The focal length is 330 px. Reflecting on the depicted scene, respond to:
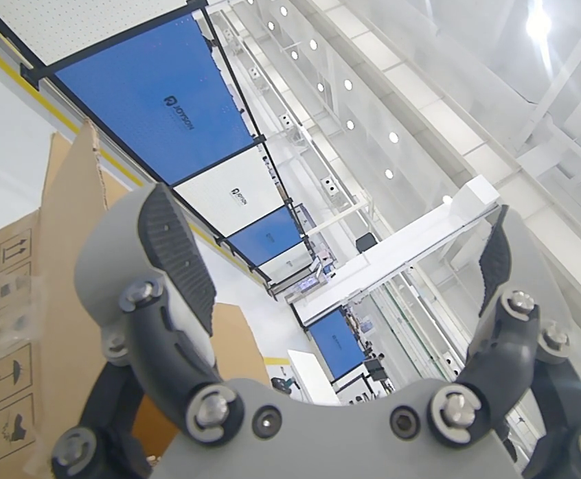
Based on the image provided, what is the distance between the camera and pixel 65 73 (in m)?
2.098

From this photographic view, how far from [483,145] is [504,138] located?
0.612 meters

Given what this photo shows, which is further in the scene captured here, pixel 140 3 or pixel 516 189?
pixel 516 189

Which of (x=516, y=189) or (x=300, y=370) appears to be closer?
(x=300, y=370)

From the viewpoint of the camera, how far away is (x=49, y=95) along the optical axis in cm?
216.1

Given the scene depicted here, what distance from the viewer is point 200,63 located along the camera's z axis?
2.382 metres

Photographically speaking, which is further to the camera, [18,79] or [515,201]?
[515,201]

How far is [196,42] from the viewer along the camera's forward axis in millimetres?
2228

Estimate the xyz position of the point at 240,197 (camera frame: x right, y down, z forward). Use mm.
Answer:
(-593, -509, 4059)

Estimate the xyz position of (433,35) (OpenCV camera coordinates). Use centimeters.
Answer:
(367.1, -529.4, 742.8)

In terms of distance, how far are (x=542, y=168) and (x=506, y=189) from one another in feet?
3.186

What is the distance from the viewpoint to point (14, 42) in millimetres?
1848

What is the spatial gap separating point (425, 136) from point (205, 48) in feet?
25.104

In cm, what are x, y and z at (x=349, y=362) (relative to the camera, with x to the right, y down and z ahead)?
(134.3, 274.3, 762.4)

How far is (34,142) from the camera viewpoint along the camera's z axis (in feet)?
5.990

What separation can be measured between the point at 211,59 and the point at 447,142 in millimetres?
6945

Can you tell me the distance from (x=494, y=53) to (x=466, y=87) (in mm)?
1017

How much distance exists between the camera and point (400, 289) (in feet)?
31.366

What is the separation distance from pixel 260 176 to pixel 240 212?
664mm

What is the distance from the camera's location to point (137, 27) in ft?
6.580

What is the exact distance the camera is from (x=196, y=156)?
320.3 centimetres
